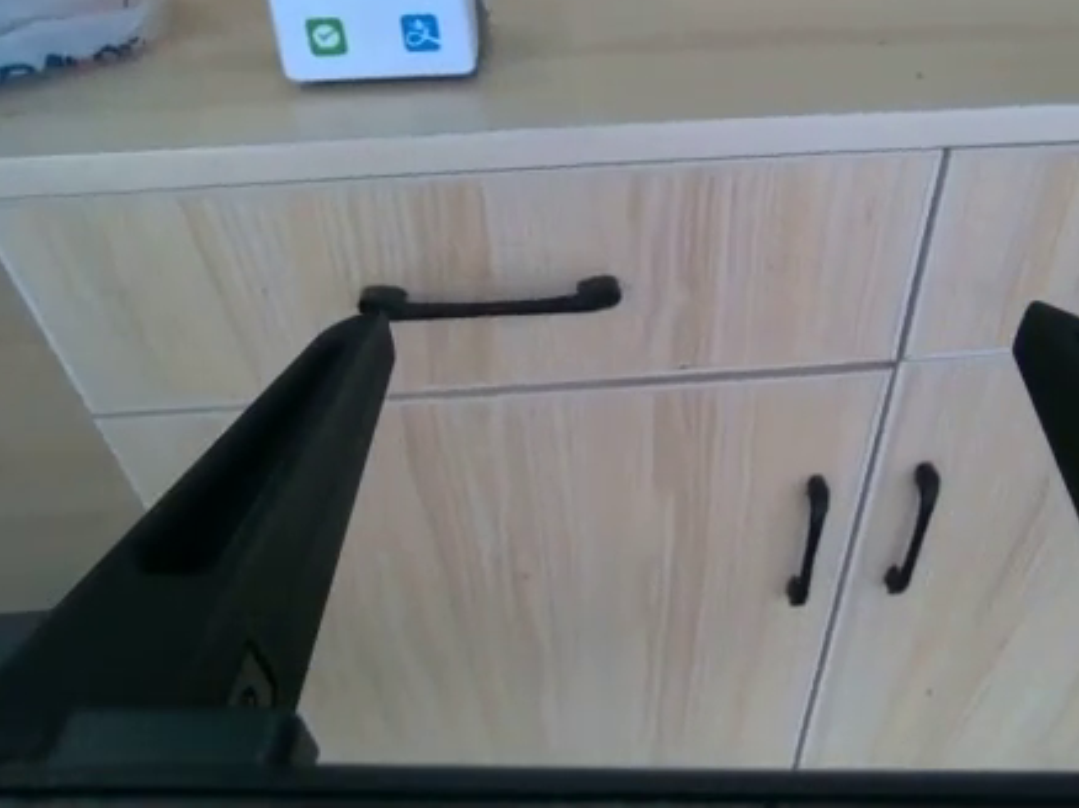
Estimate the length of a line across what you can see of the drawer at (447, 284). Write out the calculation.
True size: about 45.5 cm
Opposite edges: (36, 308), (914, 258)
Size in the image = sqrt((914 - 36)^2 + (308 - 258)^2) = 879 px
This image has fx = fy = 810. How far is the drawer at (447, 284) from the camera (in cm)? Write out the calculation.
Distance from the camera = focal length * true size / size in the image = 810 * 45.5 / 879 = 41.9 cm
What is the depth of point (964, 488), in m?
0.592
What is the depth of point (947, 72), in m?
0.433
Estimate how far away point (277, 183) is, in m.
0.371
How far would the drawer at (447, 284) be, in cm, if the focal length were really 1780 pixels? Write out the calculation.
Distance from the camera = focal length * true size / size in the image = 1780 * 45.5 / 879 = 92.1 cm
